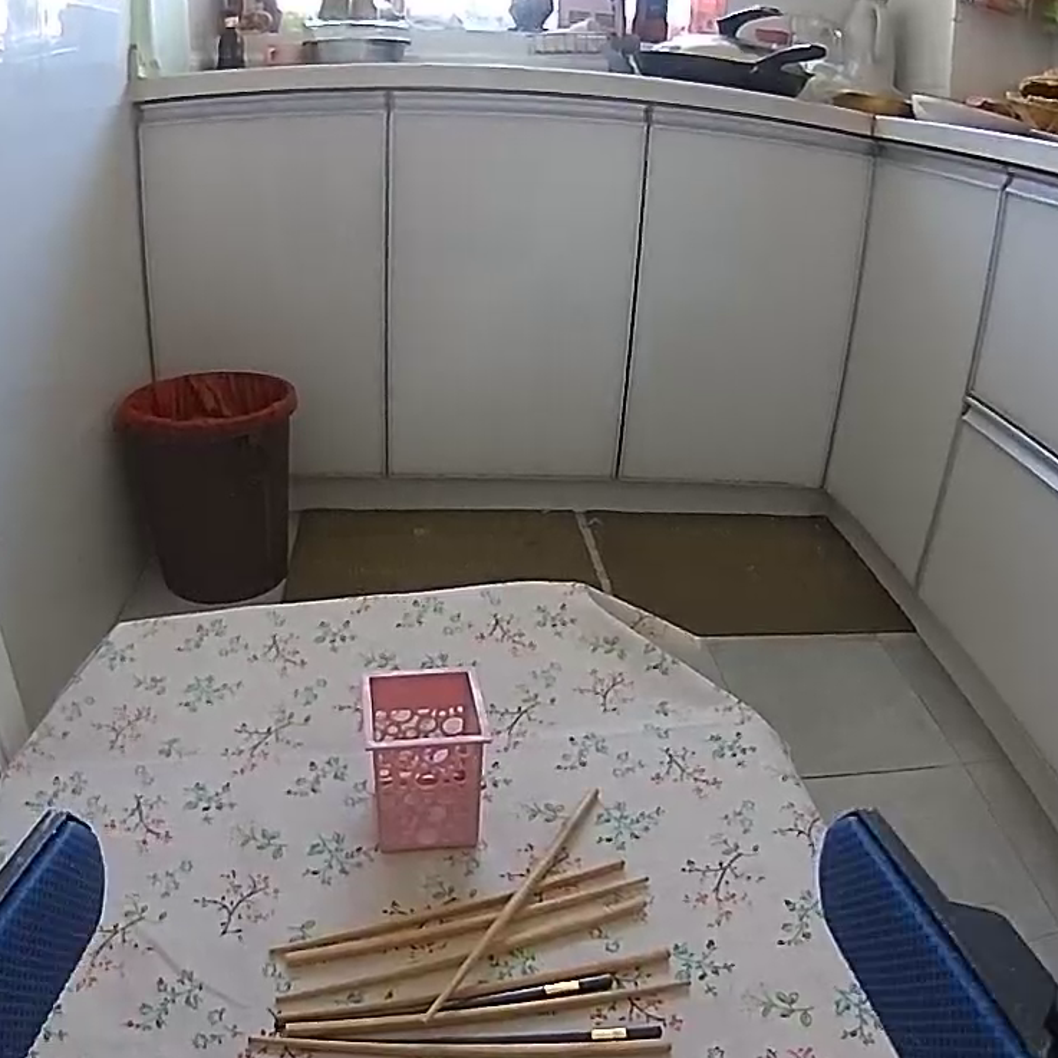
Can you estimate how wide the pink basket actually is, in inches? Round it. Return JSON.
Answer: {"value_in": 3}
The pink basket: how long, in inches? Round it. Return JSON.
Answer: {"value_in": 5}
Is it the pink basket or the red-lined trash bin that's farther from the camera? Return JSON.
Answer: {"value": "red-lined trash bin"}
